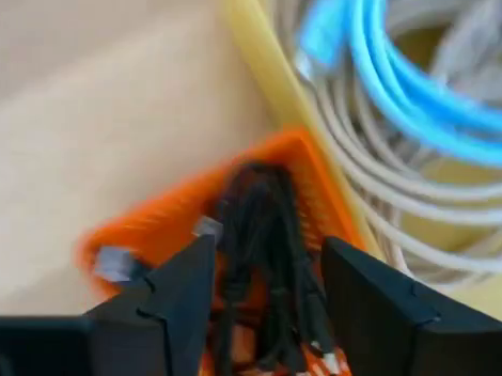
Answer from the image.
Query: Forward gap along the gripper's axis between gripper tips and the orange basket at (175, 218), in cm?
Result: Roughly 5.9 centimetres ahead of the tips.
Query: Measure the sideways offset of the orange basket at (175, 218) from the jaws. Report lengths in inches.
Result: Best guess: 1.6 inches left.
